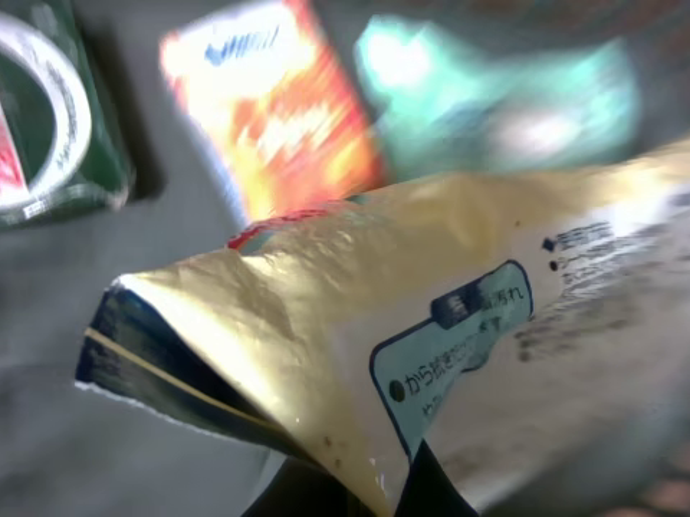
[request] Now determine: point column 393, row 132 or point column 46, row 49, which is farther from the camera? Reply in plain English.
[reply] My answer is point column 393, row 132.
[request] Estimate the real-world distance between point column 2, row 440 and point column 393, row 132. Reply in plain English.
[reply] About 17.7 centimetres.
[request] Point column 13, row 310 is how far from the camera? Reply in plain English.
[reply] 16.2 centimetres from the camera.
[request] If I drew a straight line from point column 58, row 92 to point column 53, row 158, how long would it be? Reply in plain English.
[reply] My estimate is 2.0 centimetres.
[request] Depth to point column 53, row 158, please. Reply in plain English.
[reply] 14.3 centimetres or so.
